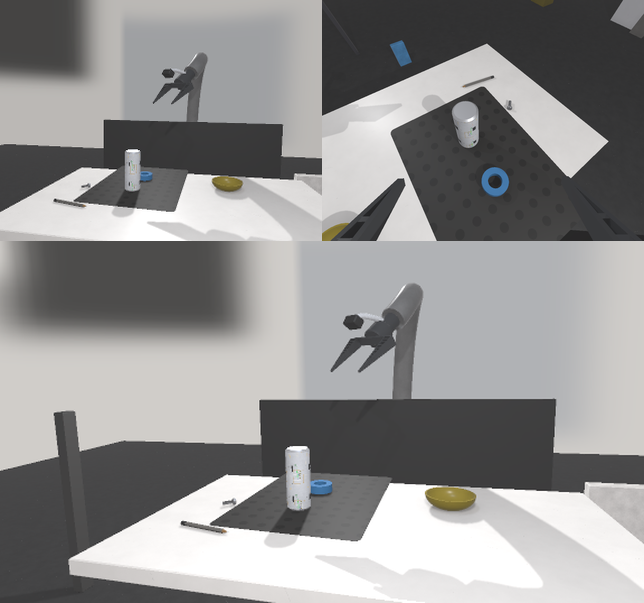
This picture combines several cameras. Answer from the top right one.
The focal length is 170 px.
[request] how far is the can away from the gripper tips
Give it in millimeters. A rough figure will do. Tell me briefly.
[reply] About 222 mm straight-line.
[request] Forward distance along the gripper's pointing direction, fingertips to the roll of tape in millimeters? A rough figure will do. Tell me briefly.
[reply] Still 219 mm.
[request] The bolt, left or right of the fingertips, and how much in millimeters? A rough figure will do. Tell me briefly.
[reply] Best guess: 83 mm to the right.
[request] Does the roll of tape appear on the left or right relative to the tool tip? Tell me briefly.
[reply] Looks like right.
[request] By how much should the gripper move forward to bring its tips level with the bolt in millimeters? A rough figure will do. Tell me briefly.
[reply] 385 mm more.
